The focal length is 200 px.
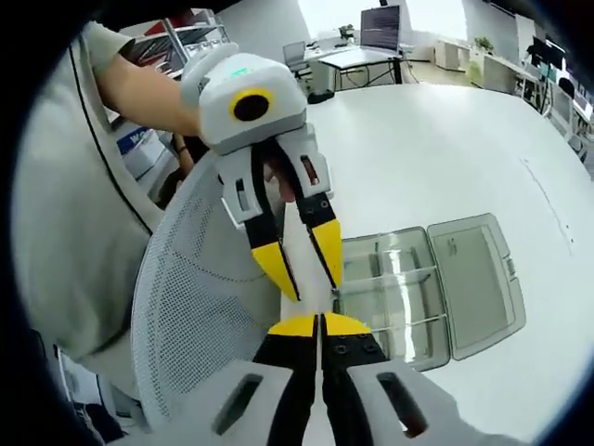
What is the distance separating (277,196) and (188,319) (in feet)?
0.830

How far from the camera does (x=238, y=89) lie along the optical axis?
85 millimetres

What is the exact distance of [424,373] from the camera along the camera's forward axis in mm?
151

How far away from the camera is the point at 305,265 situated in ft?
0.907

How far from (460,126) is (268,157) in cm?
49.8

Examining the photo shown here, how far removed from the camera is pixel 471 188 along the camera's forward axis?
0.840 feet

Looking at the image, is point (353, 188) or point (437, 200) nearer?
point (437, 200)

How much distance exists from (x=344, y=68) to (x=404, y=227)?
60.9 centimetres

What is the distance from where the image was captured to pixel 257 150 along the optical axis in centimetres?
14.9

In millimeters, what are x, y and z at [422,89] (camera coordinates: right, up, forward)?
(400, 491, 493)

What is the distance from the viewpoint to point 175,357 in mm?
157

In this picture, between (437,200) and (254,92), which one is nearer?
(254,92)

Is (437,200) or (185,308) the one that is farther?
(437,200)

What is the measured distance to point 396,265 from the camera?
0.236 m

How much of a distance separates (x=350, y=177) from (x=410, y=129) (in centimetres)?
21.7

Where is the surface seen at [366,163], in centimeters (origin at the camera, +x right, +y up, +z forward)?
(10.4, 11.9, 35.2)

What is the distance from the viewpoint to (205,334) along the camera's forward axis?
0.207 metres
